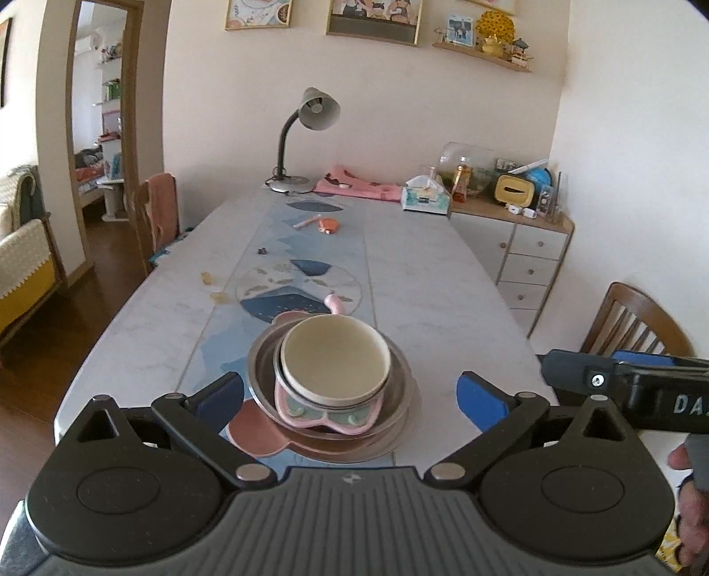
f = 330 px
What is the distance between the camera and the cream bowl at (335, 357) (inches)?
13 inches.

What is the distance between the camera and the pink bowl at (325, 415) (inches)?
12 inches.

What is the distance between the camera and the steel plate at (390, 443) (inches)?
13 inches.

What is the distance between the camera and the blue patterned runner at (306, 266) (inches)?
29 inches.

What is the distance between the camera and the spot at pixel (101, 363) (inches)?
16 inches.

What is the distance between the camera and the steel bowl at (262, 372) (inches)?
13 inches.

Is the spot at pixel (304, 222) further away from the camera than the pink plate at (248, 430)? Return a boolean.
True

